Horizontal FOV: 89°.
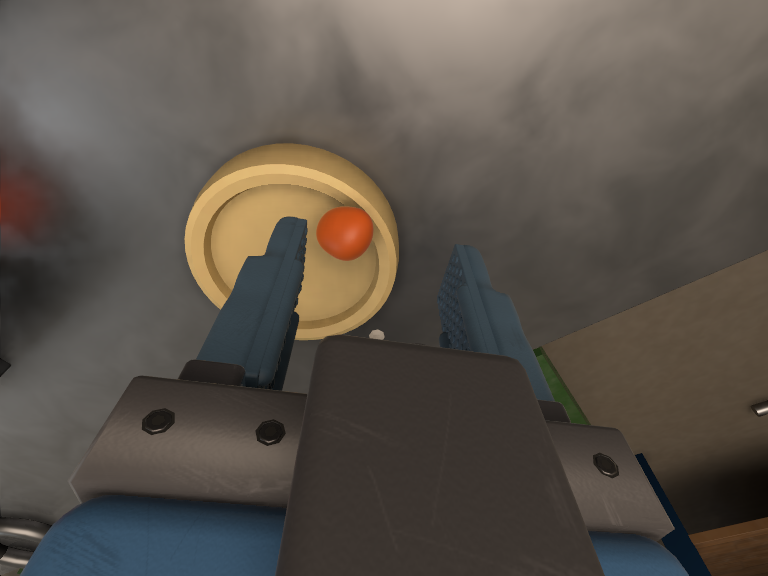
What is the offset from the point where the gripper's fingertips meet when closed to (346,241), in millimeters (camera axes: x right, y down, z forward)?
(-15, -11, 28)

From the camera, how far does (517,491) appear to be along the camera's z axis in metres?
0.042

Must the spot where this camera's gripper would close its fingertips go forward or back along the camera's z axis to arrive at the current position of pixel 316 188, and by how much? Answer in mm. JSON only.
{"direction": "forward", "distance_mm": 42}

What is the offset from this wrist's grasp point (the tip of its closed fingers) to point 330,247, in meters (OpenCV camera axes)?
(-0.023, -0.009, 0.032)

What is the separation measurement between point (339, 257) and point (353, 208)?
0.025 meters

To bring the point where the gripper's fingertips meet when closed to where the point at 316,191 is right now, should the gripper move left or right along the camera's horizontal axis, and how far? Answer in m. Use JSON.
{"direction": "left", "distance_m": 0.033}

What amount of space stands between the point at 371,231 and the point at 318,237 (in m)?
0.026

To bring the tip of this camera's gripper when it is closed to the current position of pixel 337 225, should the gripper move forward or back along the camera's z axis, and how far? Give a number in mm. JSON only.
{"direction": "forward", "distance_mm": 29}

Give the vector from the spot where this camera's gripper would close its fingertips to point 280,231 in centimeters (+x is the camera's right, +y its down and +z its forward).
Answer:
(-3.2, -0.9, -2.3)

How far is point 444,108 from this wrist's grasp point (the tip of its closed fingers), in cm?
9.8

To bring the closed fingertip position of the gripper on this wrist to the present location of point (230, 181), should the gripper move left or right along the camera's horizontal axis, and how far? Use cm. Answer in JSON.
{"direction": "left", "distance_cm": 7.3}

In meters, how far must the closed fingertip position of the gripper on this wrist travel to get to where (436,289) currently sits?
0.122

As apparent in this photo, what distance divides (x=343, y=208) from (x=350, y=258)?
0.081 ft

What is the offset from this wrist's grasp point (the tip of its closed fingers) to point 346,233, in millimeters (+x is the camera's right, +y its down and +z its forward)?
(-15, -15, 28)

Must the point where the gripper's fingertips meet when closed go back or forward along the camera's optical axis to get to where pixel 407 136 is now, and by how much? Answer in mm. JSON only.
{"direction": "forward", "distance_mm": 52}

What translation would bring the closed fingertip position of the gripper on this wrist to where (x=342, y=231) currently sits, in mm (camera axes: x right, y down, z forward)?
(-17, -16, 28)

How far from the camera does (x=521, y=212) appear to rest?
23.8 cm

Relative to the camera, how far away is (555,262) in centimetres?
26.0

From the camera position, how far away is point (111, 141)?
210 millimetres

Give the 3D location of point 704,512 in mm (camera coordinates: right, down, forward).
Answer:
(1826, 1279, 2243)
